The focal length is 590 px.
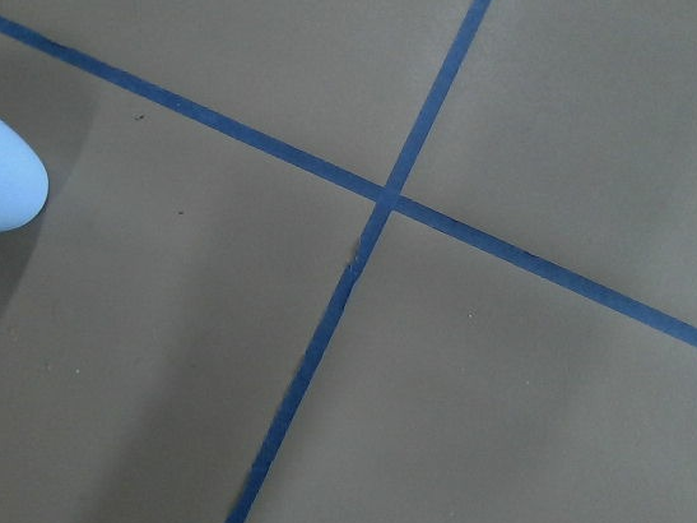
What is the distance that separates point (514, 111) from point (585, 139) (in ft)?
0.15

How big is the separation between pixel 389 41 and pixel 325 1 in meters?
0.05

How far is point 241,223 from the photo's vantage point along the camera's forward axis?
35.2 centimetres

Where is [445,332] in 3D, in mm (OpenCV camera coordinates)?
(56, 41, 342)

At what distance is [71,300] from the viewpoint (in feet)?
1.15

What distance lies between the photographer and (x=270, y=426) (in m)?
0.34

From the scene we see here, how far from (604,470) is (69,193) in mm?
353

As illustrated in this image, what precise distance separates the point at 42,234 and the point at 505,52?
0.985 ft

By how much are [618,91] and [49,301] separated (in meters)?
0.36

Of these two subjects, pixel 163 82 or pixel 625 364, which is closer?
pixel 625 364

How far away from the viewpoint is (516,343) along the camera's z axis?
1.115ft

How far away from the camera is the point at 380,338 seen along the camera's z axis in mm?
343

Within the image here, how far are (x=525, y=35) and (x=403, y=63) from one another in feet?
0.25

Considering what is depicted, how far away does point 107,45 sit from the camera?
1.201 ft

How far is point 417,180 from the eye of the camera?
351mm

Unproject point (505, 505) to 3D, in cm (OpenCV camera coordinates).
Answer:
(8.8, 13.8, 33.2)

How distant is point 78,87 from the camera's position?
364mm

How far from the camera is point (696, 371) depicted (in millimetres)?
335

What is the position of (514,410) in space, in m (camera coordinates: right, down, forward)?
(0.094, 0.085, 0.336)
